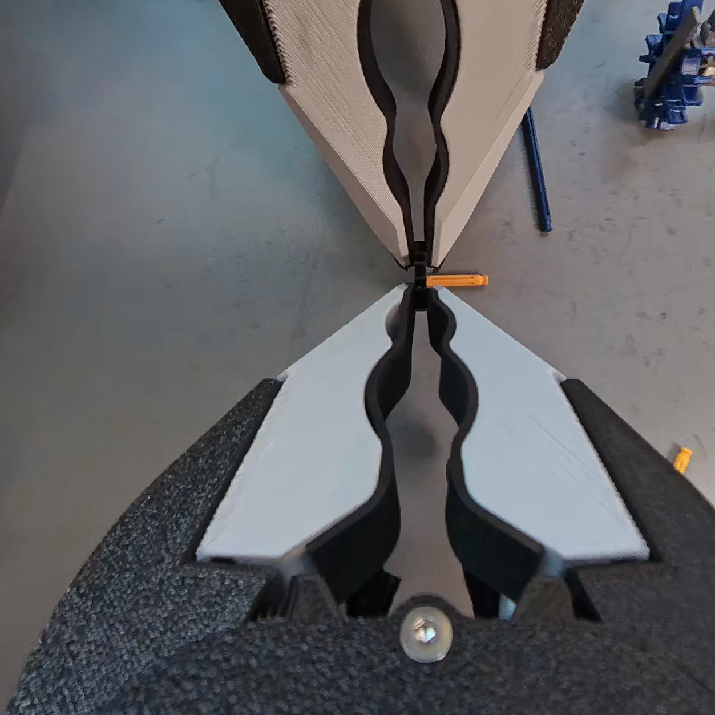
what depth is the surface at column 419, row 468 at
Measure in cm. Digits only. 15.9
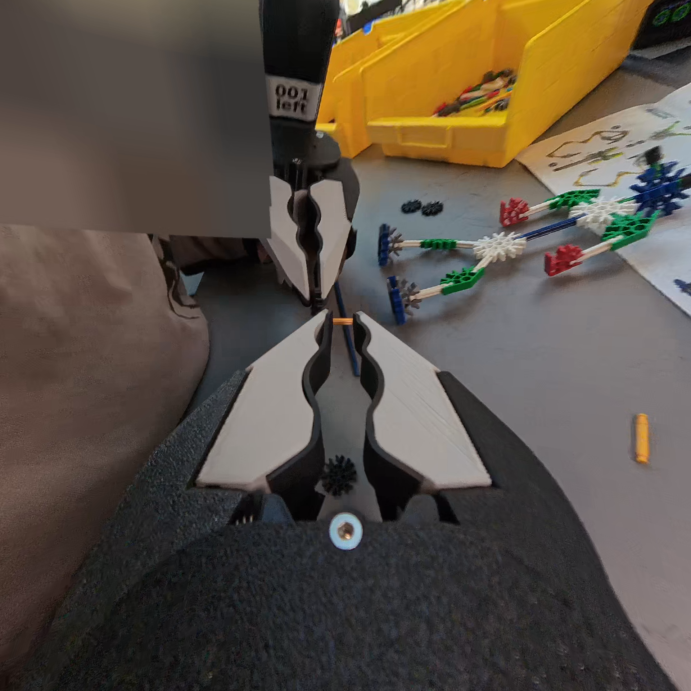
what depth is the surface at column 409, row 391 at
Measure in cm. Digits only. 8.9
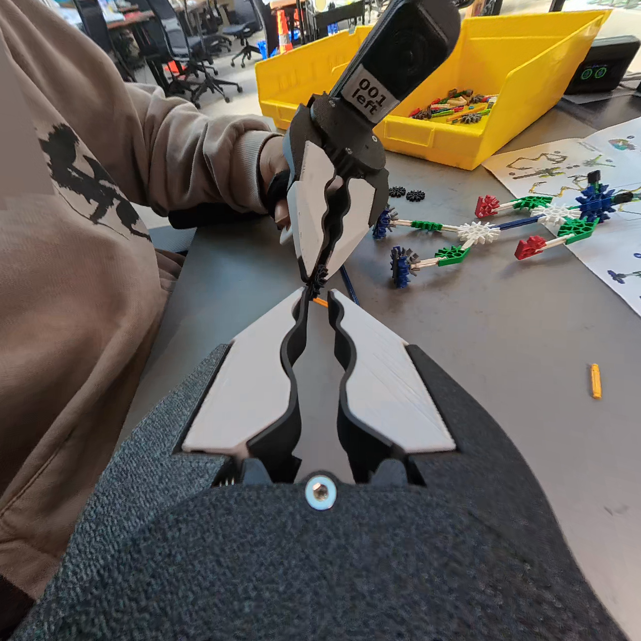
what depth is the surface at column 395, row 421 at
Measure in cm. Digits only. 7.0
